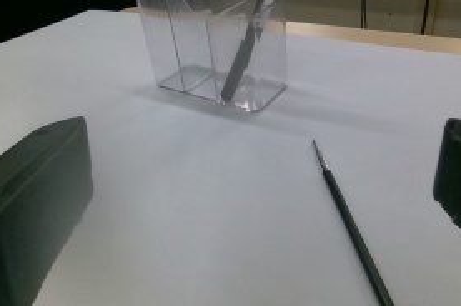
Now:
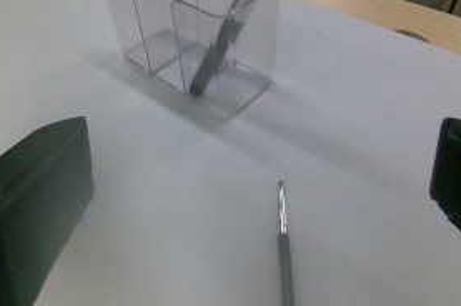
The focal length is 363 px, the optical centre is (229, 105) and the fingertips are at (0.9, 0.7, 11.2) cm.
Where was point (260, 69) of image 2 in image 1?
[275, 78]
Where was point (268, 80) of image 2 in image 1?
[284, 84]
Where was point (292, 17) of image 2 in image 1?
[294, 45]
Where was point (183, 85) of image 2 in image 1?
[216, 94]
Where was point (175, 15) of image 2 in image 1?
[210, 30]
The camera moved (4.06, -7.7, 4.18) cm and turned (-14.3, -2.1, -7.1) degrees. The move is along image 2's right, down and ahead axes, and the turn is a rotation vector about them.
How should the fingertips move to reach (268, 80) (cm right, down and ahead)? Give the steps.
In image 1: (284, 84)
Lens distortion: small
Without the rotation = (284, 84) rotated by (14.3, 2.1, 7.1) degrees = (309, -2)
Shift in y = -2 − 80 = -82 px
Pixels from centre = -2 − 105 = -107 px
Depth = (focal length × move down − pixels from centre × move ahead) / shift = (363 × (-7.7) − (-107) × 4.18) / (-82) = (-2795.1 − (-447.26)) / (-82) = -2347.84 / (-82) = 28.6 cm
Right of the camera = (x − centre x) × depth / focal length = (268 − 229) × 28.6 / 363 = 3.1 cm
Down from the camera = (y − centre y) × depth / focal length = (80 − 105) × 28.6 / 363 = -2.0 cm
From the fingertips = (right, down, depth) − fingertips = (3.1, -2.0, 28.6) − (0.9, 0.7, 11.2) = (2.2, -2.7, 17.4) cm
Would closing now pinch that exact spot? no
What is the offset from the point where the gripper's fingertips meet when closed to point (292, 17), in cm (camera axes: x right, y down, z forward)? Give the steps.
In image 1: (294, 45)
Lens distortion: small
Without the rotation = (294, 45) rotated by (14.3, 2.1, 7.1) degrees = (327, -44)
Shift in y = -44 − 17 = -61 px
Pixels from centre = -44 − 105 = -149 px
Depth = (focal length × move down − pixels from centre × move ahead) / shift = (363 × (-7.7) − (-149) × 4.18) / (-61) = (-2795.1 − (-622.82)) / (-61) = -2172.28 / (-61) = 35.6 cm
Right of the camera = (x − centre x) × depth / focal length = (292 − 229) × 35.6 / 363 = 6.2 cm
Down from the camera = (y − centre y) × depth / focal length = (17 − 105) × 35.6 / 363 = -8.6 cm
From the fingertips = (right, down, depth) − fingertips = (6.2, -8.6, 35.6) − (0.9, 0.7, 11.2) = (5.3, -9.3, 24.4) cm
Would closing now pinch that exact spot? no
